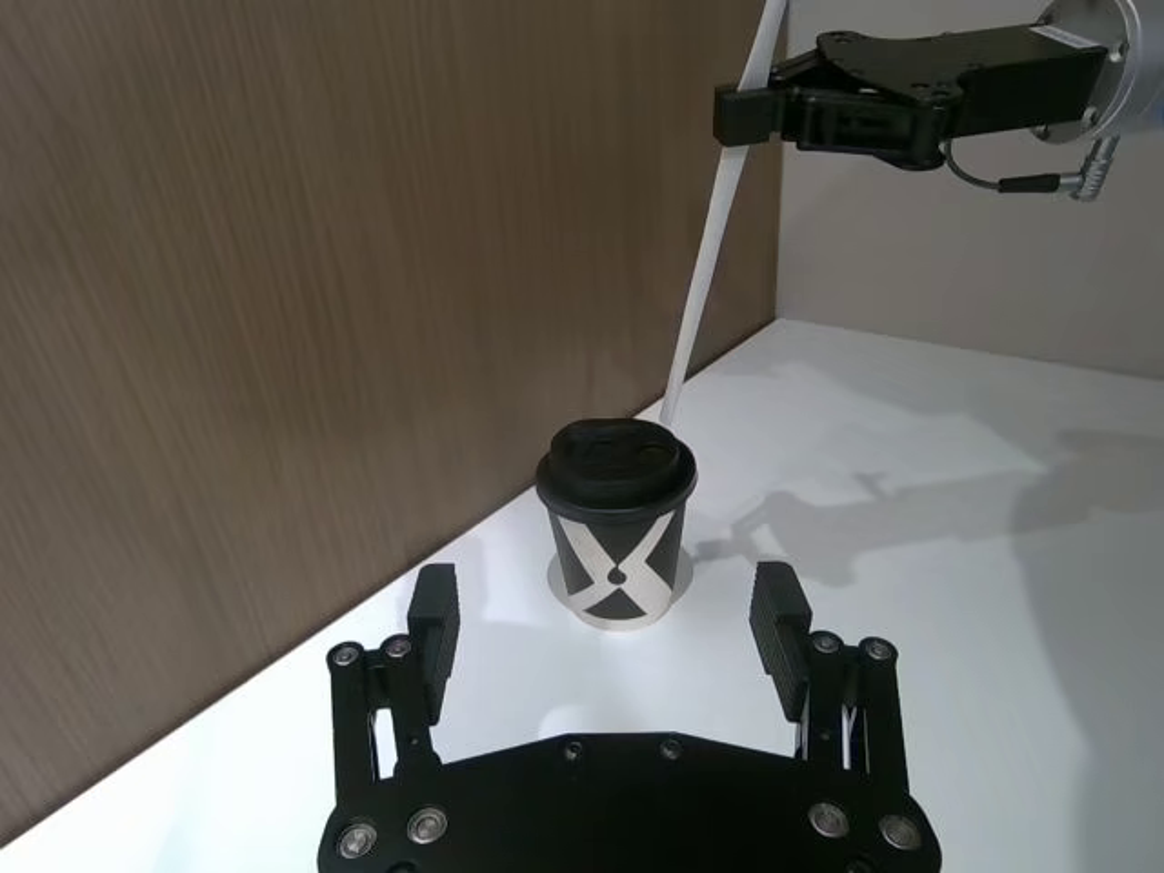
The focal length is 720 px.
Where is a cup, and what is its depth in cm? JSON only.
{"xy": [619, 528], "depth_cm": 37.3}
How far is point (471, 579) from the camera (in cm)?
47.7
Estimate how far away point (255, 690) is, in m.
0.402
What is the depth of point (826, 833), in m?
0.112
